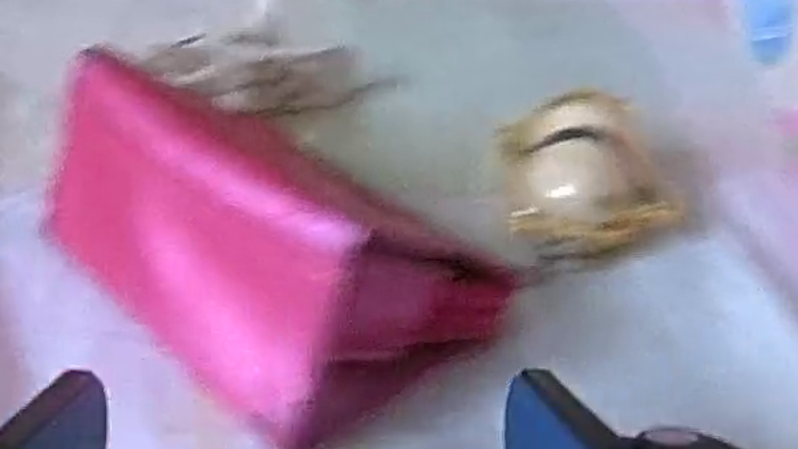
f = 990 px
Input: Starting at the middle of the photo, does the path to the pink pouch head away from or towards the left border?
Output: towards
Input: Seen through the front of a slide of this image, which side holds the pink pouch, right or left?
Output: left
